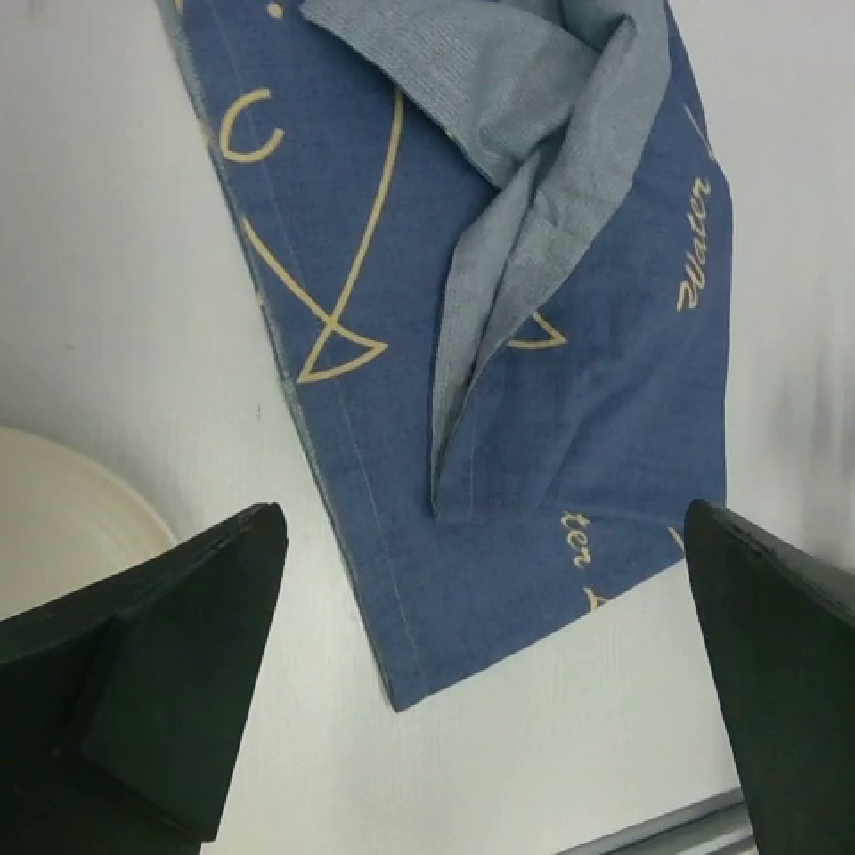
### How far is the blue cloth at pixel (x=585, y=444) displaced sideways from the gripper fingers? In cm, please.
right by 6.5

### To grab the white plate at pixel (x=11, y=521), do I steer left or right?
left

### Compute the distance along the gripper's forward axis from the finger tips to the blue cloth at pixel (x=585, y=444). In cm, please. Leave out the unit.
19.5

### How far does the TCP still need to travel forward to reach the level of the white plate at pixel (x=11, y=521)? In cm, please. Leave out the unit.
7.6

